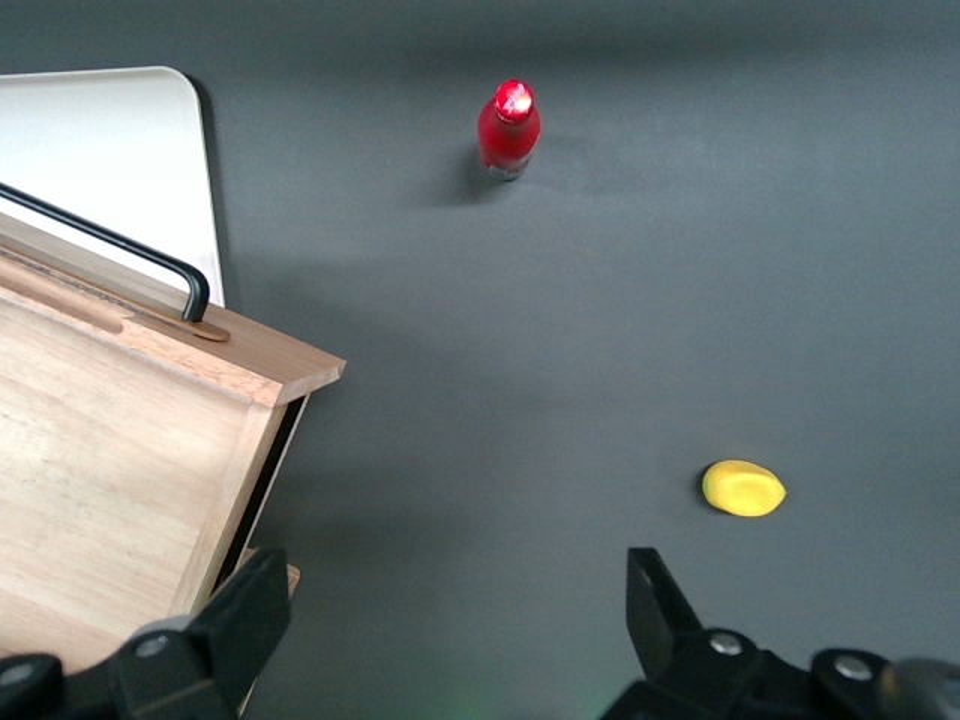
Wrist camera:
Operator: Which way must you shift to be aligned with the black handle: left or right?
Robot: Left
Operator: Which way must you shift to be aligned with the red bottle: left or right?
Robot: Right
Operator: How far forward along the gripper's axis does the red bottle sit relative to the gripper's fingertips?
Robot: 31.4 centimetres
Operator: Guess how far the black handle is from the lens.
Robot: 34.7 centimetres
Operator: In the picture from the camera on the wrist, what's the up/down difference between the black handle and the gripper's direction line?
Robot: Up by 6.5 centimetres
